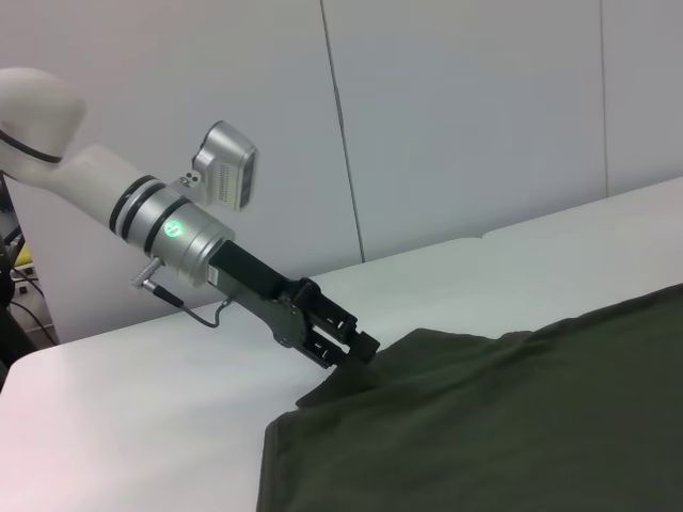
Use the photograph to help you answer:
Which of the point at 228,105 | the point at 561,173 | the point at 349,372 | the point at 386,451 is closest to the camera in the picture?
the point at 386,451

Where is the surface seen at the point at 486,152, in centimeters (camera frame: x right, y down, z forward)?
(19.2, -14.7, 89.6)

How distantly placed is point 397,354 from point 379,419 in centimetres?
11.5

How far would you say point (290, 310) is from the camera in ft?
1.688

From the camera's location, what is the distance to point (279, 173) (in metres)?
0.826

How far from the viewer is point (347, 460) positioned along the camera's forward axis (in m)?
0.454

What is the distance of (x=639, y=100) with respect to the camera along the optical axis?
938 millimetres

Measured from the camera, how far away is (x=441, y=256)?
0.843m

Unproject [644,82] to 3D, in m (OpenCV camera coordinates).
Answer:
(0.422, -0.251, 0.930)

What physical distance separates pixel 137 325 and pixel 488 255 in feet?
1.449

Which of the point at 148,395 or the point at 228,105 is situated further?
the point at 228,105

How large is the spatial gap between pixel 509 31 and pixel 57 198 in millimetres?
603

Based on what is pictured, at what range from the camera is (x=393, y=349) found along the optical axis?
0.608 m

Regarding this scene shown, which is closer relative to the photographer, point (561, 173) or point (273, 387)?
point (273, 387)

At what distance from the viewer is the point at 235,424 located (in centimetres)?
53.1

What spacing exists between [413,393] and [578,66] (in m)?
0.592

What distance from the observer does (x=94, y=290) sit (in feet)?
2.646

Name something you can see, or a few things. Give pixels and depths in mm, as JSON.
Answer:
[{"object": "pale panelled wall", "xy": [459, 118], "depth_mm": 870}]
